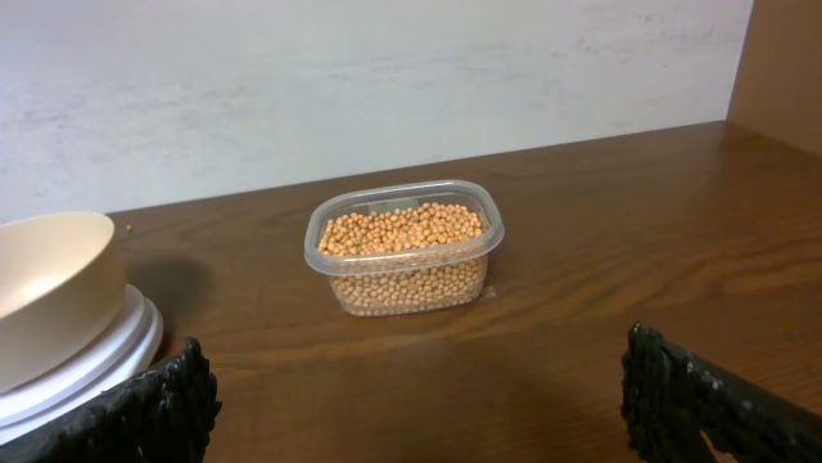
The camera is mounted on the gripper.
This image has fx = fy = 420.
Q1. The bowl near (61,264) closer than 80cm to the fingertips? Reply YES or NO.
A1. YES

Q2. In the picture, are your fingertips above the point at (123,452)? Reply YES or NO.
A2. YES

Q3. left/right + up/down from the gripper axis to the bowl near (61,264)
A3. left by 30.9cm, then down by 10.9cm

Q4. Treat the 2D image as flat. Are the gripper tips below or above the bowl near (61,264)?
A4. below

